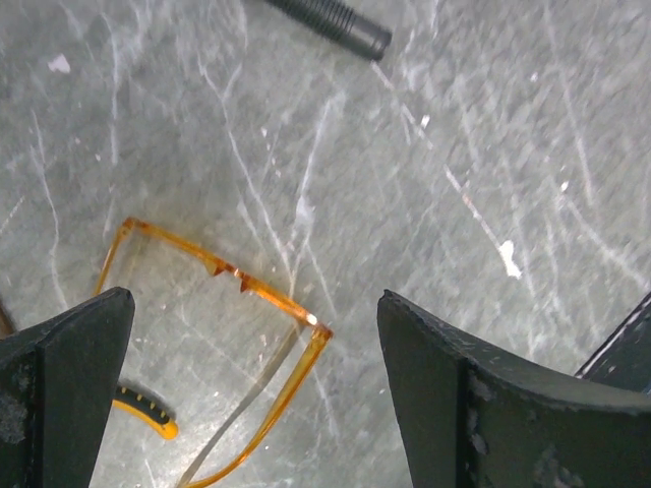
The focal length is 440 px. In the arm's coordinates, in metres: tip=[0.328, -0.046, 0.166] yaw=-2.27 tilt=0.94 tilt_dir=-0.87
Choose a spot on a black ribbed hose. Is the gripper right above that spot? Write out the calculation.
Black ribbed hose: pixel (374, 36)
Spot straight below the gripper: (210, 279)
Gap right in the image ≈ 0.108 m
Gap up in the image ≈ 0.171 m
Image right, in the arm's axes = (cos(yaw), sin(yaw)) = (cos(-2.27), sin(-2.27)) = (-0.644, -0.765)
Image up, in the arm's axes = (-sin(yaw), cos(yaw)) = (0.765, -0.644)
Move = gap right * image right + gap up * image up = 0.108 * (-0.644, -0.765) + 0.171 * (0.765, -0.644) = (0.061, -0.193) m
Goal = tip + move = (0.328, -0.046) + (0.061, -0.193) = (0.389, -0.239) m
Distance to move = sqrt(0.061^2 + (-0.193)^2) = 0.202 m
Lined up (within 0.02 m)? 0.202 >= 0.02, so no
